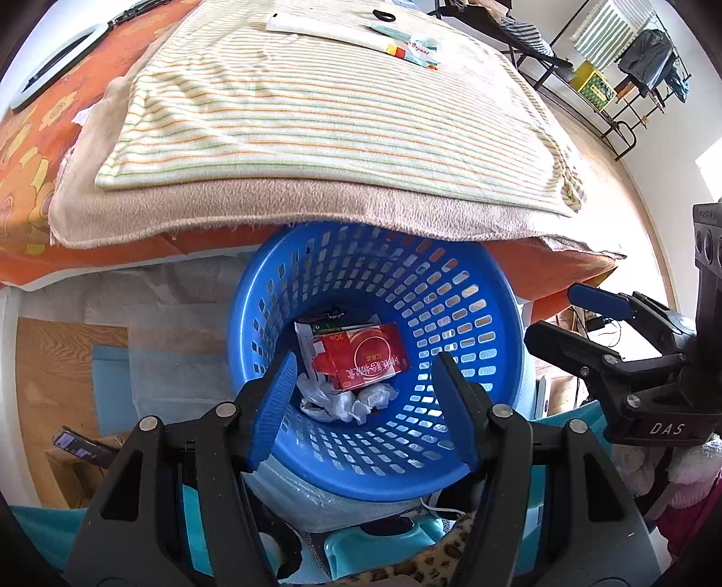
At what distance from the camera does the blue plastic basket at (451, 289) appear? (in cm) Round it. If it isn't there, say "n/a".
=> Approximately 30 cm.
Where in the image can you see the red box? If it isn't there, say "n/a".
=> (365, 356)
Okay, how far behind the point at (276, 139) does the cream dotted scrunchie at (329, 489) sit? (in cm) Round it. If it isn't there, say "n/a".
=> n/a
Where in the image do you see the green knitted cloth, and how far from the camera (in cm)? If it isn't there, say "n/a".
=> n/a
